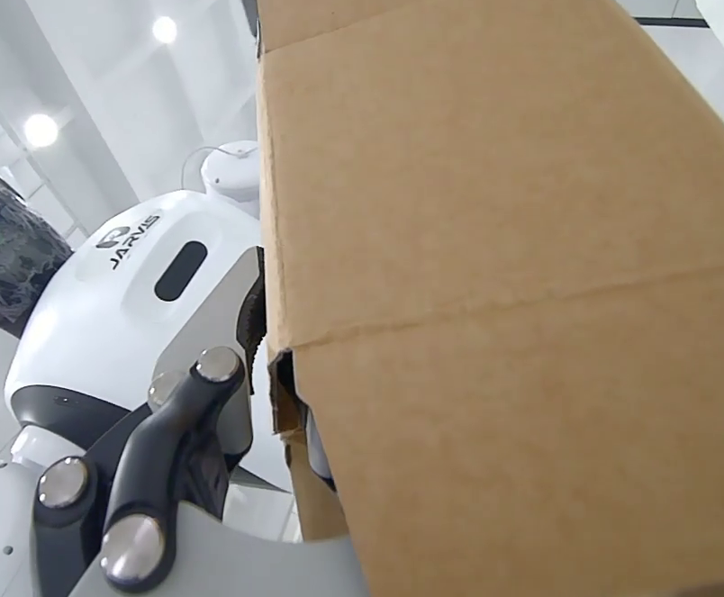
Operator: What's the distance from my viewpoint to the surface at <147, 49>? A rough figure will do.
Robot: Looks like 398 cm.
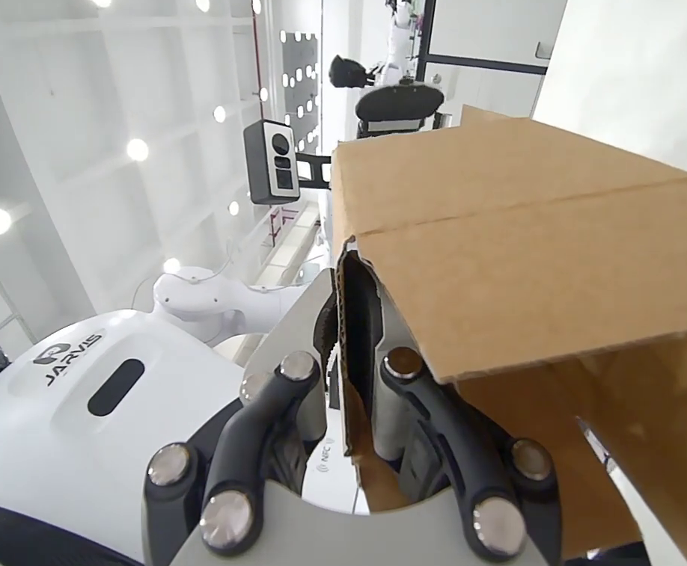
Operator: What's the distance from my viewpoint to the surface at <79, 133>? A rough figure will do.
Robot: Looks like 397 cm.
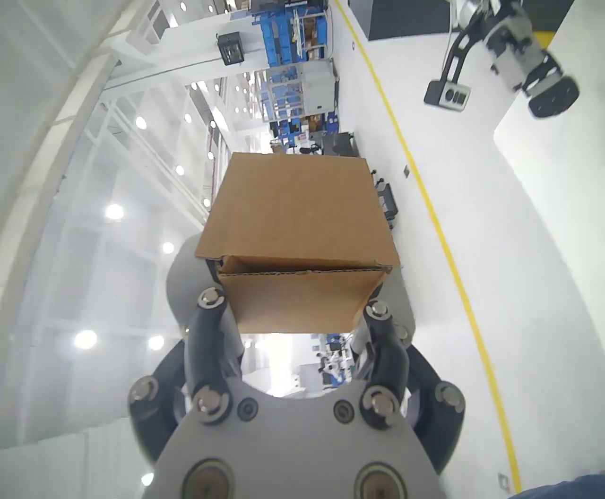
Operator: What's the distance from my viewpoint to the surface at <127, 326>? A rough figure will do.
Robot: Looks like 547 cm.
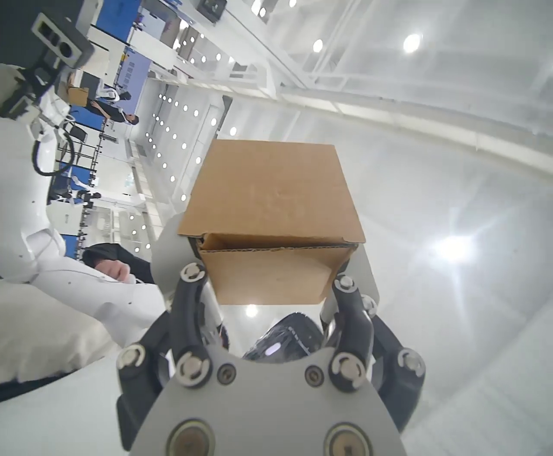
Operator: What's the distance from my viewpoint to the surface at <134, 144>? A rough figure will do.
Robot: Looks like 760 cm.
